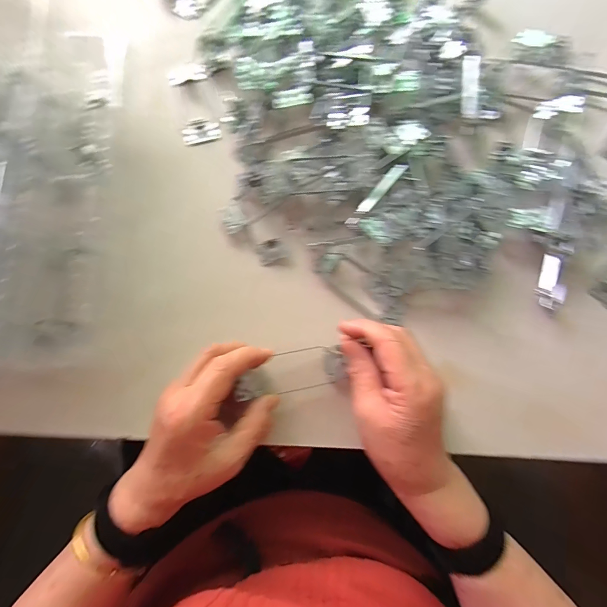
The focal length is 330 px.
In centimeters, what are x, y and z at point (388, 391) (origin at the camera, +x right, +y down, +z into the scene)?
(6.8, 7.0, 26.1)

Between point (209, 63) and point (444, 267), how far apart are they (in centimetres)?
36.0

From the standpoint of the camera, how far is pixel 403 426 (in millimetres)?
243

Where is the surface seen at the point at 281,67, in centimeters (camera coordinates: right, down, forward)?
(-2.3, -25.6, 35.3)

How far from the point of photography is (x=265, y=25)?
368 millimetres

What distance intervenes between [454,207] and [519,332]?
0.145m

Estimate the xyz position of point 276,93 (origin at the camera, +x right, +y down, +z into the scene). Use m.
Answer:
(-0.028, -0.225, 0.350)

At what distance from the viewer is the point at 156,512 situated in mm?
254

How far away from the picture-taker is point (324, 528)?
0.368 m

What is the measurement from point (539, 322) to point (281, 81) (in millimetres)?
372

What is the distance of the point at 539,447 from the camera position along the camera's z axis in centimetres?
30.4

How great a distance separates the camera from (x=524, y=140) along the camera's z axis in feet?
1.208

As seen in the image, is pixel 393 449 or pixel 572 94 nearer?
pixel 393 449

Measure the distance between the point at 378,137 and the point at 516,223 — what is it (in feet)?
0.535

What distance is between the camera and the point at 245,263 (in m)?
0.352

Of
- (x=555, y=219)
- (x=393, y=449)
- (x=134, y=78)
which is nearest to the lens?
(x=393, y=449)

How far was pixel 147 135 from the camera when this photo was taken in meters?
0.346

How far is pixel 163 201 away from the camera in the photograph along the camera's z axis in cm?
34.8

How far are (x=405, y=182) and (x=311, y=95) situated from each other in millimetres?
140

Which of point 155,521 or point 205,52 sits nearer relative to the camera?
point 155,521

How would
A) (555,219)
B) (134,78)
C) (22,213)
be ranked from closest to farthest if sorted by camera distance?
1. (22,213)
2. (555,219)
3. (134,78)

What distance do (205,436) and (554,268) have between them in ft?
1.157
